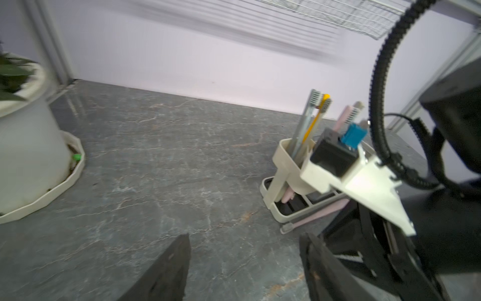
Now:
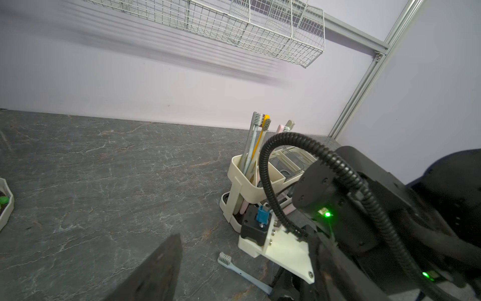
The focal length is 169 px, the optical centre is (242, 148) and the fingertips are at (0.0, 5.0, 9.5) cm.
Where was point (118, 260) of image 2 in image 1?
[163, 227]
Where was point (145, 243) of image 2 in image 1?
[188, 215]
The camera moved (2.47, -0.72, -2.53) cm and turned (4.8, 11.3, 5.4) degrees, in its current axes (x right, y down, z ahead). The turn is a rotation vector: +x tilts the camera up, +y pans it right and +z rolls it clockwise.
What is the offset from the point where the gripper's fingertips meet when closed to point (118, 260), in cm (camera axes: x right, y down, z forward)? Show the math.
Same point in image 1: (163, 227)
Lens distortion: small
Without the rotation = (163, 227) rotated by (-4.8, -11.3, -5.4) degrees = (123, 267)
Shift in y = 267 − 260 = 7 px, too small to triangulate
Depth by eye ≈ 23.8 cm
Right of the camera ≈ -17.6 cm
Down from the camera ≈ 14.9 cm
From the fingertips = (right, down, depth) − fingertips = (-17.6, 14.9, 23.8) − (0.0, 5.0, 9.5) = (-17.6, 9.9, 14.3) cm
Between the fingers? no
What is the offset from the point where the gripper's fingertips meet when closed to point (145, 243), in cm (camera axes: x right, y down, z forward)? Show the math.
Same point in image 1: (188, 215)
Lens distortion: small
Without the rotation = (188, 215) rotated by (-4.8, -11.3, -5.4) degrees = (153, 246)
Shift in x = 153 − 145 = 8 px, too small to triangulate
Depth by eye ≈ 26.4 cm
Right of the camera ≈ -15.1 cm
Down from the camera ≈ 13.9 cm
From the fingertips = (right, down, depth) − fingertips = (-15.1, 13.9, 26.4) − (0.0, 5.0, 9.5) = (-15.1, 8.9, 16.9) cm
Between the fingers? no
